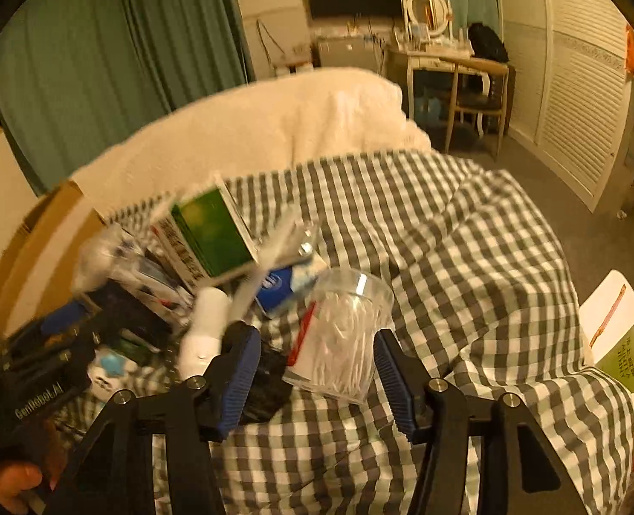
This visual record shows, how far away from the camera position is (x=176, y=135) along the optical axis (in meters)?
0.435

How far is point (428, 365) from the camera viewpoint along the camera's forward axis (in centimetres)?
15.3

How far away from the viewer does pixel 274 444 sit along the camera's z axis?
0.147 metres

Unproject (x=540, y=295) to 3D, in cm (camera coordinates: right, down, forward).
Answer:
(15.4, 2.5, 13.1)

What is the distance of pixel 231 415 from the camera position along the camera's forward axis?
0.069m

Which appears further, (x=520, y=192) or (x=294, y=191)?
(x=294, y=191)

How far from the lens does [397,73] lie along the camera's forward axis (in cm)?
156.5

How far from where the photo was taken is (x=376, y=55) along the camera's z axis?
4.701 feet

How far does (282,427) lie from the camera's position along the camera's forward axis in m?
0.155

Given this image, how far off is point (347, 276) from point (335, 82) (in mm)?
496

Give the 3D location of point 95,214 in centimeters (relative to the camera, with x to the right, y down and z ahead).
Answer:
(-34.9, -7.1, 30.1)

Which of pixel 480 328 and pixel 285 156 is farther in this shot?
pixel 285 156

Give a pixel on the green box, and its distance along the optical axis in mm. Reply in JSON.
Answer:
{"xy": [211, 234], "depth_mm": 213}

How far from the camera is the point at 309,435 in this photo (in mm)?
152

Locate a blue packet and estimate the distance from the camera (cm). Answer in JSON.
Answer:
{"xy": [279, 289], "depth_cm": 22.9}

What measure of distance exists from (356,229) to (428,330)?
13.8 centimetres

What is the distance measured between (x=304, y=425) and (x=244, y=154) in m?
0.389

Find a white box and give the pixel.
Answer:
(606, 302)

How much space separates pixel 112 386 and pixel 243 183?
12.09 inches

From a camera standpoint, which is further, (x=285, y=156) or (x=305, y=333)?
(x=285, y=156)
